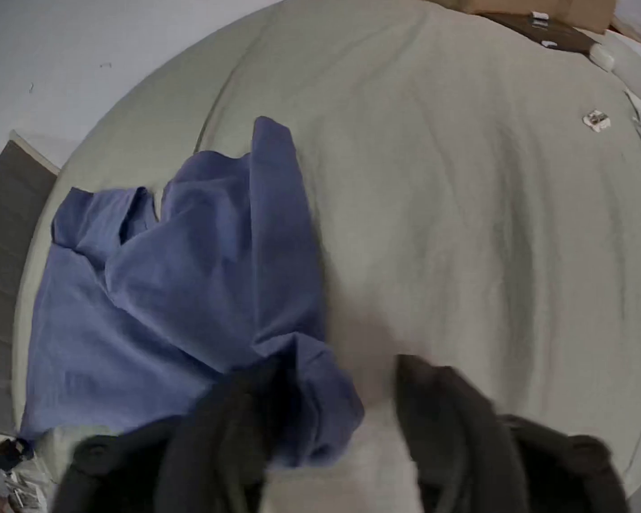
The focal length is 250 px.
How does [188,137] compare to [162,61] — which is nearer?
[188,137]

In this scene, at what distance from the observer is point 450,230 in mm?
127

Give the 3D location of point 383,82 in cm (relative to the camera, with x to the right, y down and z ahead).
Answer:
(5.4, -15.9, 19.2)

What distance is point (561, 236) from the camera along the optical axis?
0.338 ft

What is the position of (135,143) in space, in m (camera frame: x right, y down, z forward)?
(-0.310, -0.184, 0.325)

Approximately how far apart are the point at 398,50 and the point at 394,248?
242mm

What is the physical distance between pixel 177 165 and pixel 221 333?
0.597 feet

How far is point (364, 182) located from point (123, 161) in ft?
1.286

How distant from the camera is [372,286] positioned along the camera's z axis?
12.8cm

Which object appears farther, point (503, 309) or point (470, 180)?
point (470, 180)

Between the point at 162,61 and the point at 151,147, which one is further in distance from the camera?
the point at 162,61

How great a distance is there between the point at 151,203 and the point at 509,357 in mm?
305

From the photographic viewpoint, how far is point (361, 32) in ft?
0.835

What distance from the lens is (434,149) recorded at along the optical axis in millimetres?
149

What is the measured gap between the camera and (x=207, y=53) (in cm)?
43.1

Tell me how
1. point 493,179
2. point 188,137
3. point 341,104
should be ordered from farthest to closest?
1. point 188,137
2. point 341,104
3. point 493,179

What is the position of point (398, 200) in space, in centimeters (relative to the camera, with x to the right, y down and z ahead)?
(4.6, -3.3, 14.2)

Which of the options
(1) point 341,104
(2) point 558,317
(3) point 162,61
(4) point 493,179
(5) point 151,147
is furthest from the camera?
(3) point 162,61

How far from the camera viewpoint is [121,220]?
8.41 inches

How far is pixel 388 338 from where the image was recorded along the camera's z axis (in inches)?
4.58

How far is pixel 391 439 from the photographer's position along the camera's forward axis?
0.317 ft

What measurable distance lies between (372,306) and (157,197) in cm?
23.4
